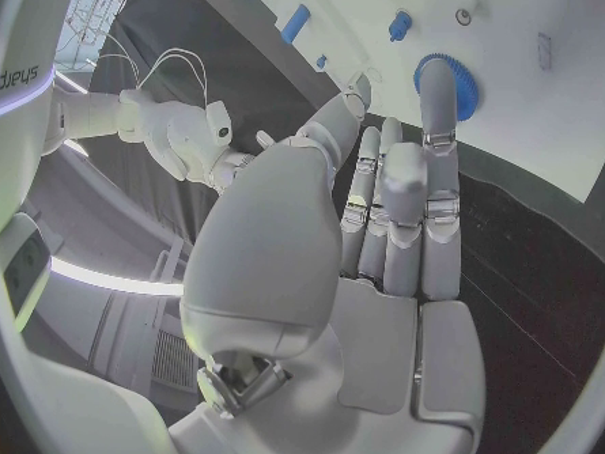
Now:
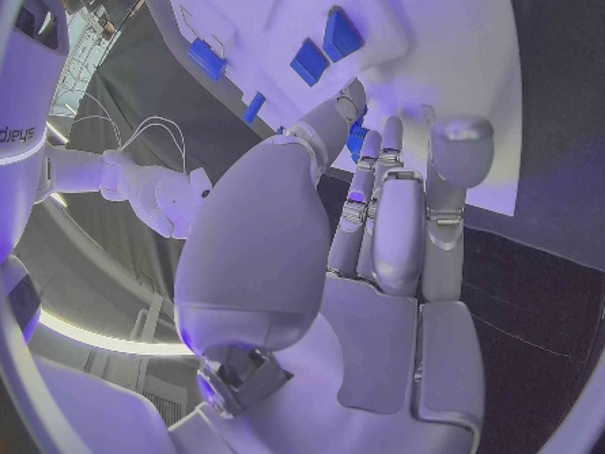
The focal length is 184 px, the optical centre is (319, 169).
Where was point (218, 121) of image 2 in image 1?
[243, 61]
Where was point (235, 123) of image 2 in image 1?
[262, 63]
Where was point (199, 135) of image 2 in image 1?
[223, 75]
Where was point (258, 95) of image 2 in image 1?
[301, 10]
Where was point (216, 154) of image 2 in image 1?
[241, 94]
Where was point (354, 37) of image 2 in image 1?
out of view
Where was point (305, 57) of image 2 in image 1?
out of view
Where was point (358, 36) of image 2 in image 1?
out of view
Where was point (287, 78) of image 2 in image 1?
out of view
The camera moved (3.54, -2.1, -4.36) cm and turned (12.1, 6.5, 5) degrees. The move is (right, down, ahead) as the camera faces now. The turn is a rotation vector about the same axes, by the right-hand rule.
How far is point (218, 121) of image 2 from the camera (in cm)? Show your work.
In image 1: (243, 61)
Lens distortion: too large to triangulate
Estimated depth ≈ 100.1 cm
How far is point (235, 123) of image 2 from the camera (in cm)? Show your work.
In image 1: (262, 63)
Lens distortion: too large to triangulate
Estimated depth ≈ 105.1 cm
